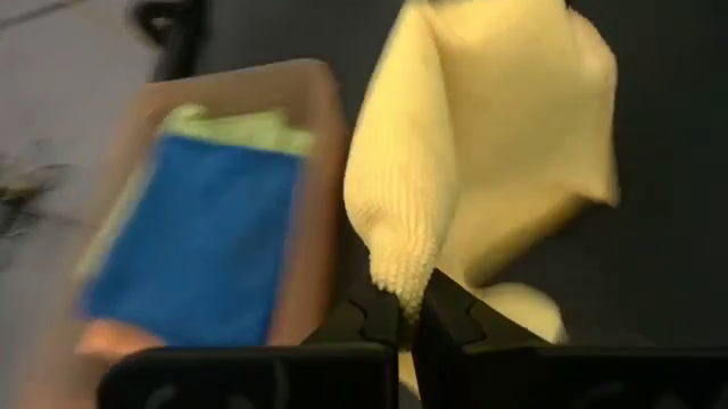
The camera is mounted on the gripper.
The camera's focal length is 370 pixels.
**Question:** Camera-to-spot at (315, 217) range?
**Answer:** I'd say 10 in.

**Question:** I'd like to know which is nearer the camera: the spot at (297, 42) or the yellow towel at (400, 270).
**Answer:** Pretty sure it's the yellow towel at (400, 270).

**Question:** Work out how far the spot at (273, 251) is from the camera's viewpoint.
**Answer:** Roughly 10 in.

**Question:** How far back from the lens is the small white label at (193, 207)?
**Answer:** I can't see the small white label here.

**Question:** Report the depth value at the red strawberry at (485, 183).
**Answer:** The camera can't see the red strawberry from here.

